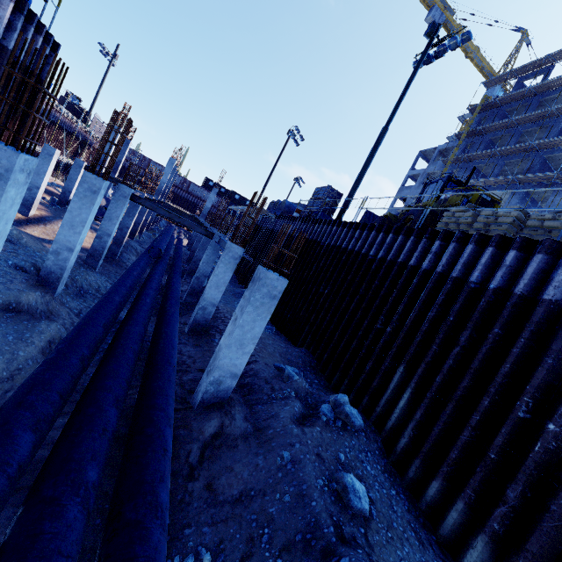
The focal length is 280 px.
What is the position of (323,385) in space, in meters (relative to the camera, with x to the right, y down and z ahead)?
(1.41, 3.45, 9.32)

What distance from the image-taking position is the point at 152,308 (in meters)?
9.01

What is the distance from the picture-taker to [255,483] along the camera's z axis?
503 cm

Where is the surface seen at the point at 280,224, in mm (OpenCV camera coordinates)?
(-33, -4201, 20844)

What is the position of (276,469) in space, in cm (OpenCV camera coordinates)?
(-9, 350, 521)

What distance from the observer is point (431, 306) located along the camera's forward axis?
753 centimetres

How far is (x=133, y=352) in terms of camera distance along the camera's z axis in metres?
6.02

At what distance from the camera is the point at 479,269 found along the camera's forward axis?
6.68 m

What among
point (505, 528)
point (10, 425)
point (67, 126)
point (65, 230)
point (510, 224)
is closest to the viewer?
point (10, 425)

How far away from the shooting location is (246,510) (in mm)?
4688

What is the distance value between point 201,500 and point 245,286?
1777 cm

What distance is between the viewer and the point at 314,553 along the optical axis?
13.5 feet

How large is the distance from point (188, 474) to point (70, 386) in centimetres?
254

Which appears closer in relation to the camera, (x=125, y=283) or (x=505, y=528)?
(x=505, y=528)

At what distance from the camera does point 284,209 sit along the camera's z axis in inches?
927

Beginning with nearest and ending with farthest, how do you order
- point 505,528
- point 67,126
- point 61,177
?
point 505,528
point 67,126
point 61,177

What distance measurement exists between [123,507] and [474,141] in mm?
51230

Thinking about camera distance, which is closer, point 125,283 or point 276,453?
point 276,453

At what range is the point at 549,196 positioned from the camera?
30641mm

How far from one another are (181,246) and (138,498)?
920 inches

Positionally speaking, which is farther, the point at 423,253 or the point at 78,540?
the point at 423,253

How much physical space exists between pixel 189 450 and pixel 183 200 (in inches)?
2205

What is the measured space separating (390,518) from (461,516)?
132 centimetres
